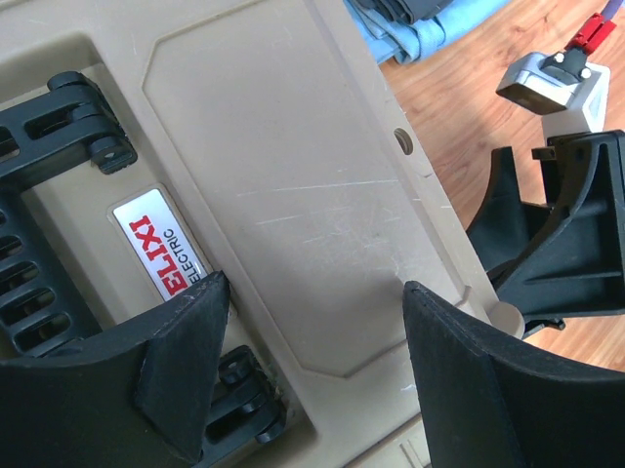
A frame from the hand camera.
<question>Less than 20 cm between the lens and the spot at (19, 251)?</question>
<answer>yes</answer>
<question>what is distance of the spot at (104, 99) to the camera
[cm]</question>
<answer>14.3</answer>
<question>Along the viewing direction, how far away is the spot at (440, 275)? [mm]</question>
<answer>158</answer>
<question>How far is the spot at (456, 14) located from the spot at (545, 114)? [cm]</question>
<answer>16.1</answer>
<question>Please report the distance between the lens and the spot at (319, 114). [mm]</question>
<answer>152</answer>
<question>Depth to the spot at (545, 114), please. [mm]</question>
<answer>278</answer>
